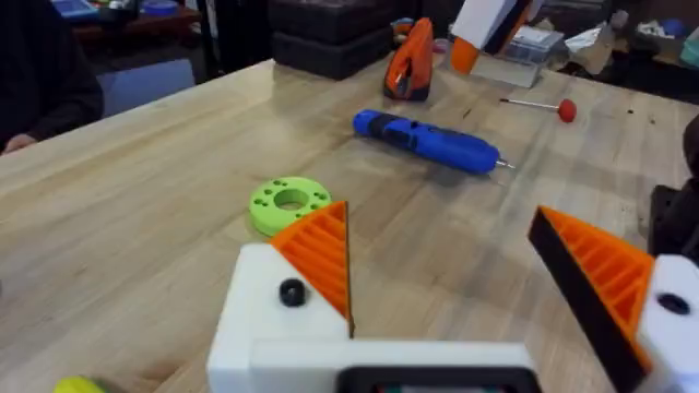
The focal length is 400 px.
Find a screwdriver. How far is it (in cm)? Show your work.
Location: (452, 147)
Edge pixels: (354, 120), (514, 166)
Size in the image = sqrt((514 - 354)^2 + (166 - 120)^2) = 166 px
Physical size: about 23.1 cm
Depth = focal length * physical size / size in the image = 400 * 23.1 / 166 = 55.7 cm
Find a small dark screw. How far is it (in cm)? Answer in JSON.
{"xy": [292, 288], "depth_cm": 13.0}
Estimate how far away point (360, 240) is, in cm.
41.3
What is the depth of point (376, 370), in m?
0.103
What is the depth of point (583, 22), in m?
1.549
